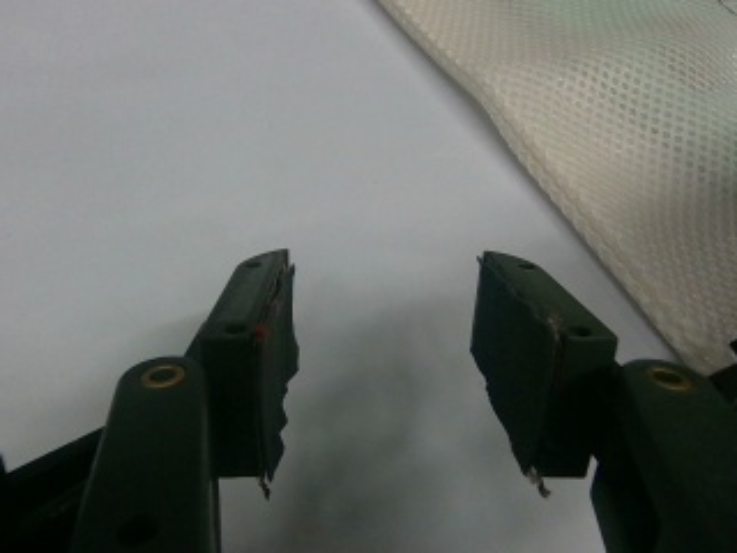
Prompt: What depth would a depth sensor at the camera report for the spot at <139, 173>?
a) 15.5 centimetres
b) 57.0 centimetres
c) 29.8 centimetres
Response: a)

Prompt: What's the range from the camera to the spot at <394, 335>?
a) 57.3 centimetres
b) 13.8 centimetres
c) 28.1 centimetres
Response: b)

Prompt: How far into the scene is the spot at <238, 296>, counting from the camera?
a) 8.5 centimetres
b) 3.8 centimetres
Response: a)

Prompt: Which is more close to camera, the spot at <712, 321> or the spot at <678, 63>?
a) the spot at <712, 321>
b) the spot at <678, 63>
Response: a)

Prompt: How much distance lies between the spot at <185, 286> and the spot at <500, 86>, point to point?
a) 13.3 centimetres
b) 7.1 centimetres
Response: a)

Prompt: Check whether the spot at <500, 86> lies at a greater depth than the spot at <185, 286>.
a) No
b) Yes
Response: b)

